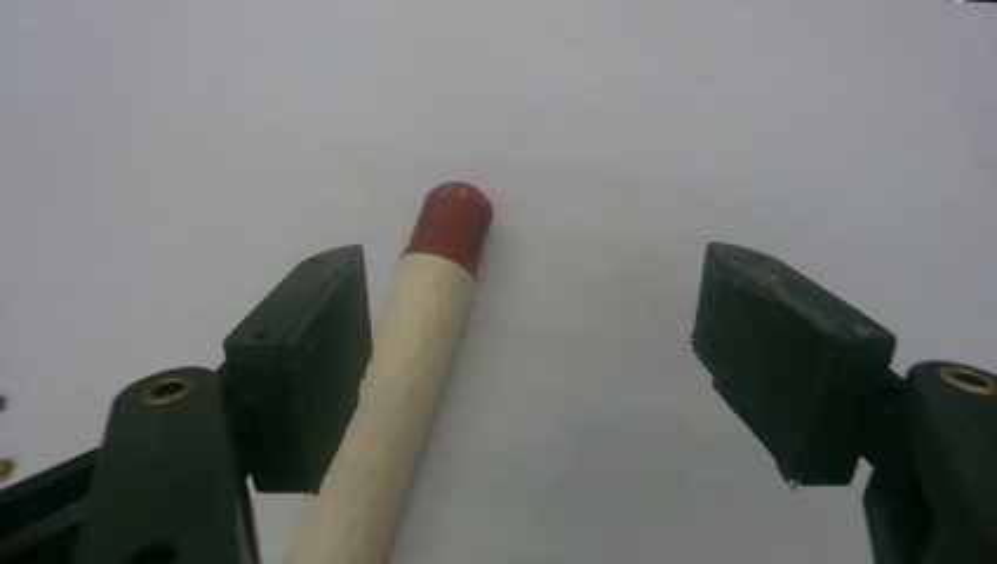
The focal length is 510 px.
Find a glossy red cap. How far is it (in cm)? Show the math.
Position in the image: (454, 217)
Endpoints: (422, 213), (484, 233)
Size in the image = √((484 - 422)² + (233 - 213)²) = 65 px
Real size ≈ 2.0 cm
Depth = focal length · real size / size in the image = 510 · 2.0 / 65 = 15.7 cm
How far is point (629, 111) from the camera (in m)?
0.199
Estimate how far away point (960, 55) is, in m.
0.206
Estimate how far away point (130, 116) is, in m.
0.214
